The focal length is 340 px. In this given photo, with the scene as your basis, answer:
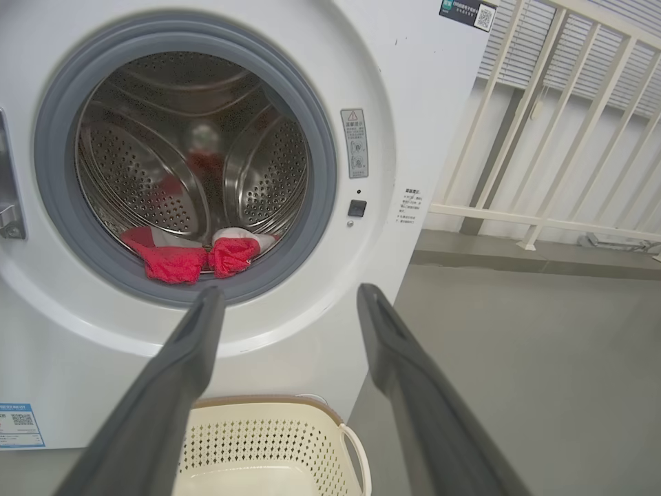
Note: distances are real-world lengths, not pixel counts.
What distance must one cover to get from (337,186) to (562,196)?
1.92m

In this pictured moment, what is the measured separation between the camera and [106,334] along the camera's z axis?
42.6 centimetres

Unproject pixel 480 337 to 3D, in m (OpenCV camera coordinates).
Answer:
(0.493, 0.301, 1.152)

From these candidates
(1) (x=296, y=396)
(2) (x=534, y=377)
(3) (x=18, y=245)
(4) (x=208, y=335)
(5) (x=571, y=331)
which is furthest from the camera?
(5) (x=571, y=331)

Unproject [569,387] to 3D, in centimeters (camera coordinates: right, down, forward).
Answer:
(69.4, 40.8, 101.8)

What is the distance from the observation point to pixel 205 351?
0.267 ft

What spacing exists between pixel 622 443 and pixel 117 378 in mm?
1148

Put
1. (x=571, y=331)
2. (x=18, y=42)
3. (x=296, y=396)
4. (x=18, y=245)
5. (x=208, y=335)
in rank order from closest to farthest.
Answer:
(x=208, y=335)
(x=18, y=42)
(x=18, y=245)
(x=296, y=396)
(x=571, y=331)

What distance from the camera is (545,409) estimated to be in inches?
35.63

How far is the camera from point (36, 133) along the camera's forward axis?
313mm

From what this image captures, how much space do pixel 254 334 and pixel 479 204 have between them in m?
1.65

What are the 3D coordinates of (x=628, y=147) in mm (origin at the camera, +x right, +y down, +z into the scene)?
(1536, -520, 1874)

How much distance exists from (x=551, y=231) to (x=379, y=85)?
6.686 feet

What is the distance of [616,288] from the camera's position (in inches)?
74.33

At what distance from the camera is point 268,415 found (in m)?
0.55

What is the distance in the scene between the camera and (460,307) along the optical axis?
1321 mm

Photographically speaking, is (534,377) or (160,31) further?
(534,377)

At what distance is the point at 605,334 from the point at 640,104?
1.20 m

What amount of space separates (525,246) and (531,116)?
2.174 feet

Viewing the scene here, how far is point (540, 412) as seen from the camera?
2.921 feet

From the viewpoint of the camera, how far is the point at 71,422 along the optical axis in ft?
1.51

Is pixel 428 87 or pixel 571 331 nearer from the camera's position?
pixel 428 87
